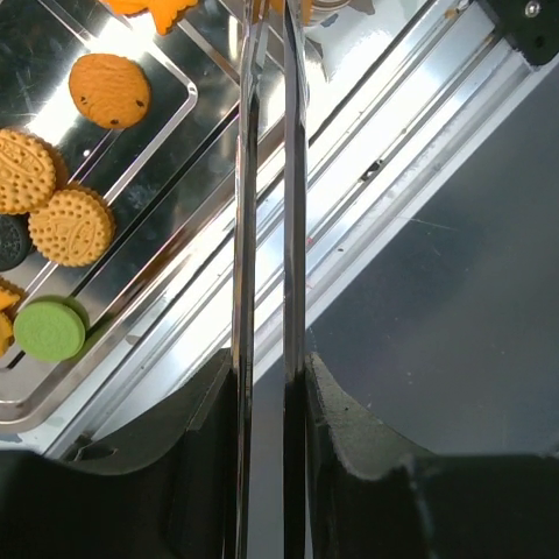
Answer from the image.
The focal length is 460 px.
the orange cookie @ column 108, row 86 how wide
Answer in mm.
I'd put it at 44 millimeters.
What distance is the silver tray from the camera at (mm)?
Close to 253 millimeters.
